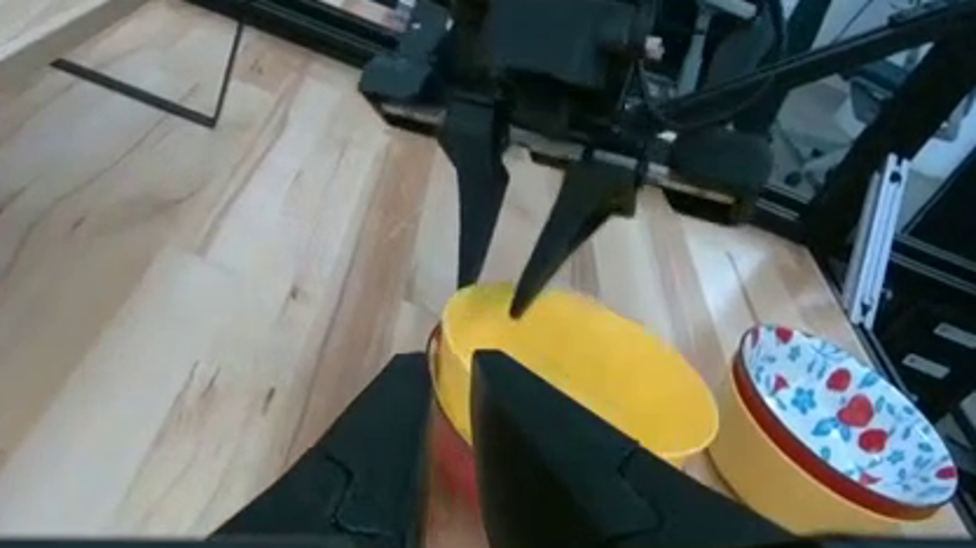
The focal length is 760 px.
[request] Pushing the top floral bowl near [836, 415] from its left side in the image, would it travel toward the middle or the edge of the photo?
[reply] The edge.
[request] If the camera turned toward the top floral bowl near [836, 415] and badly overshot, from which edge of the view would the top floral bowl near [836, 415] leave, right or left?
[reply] Left.
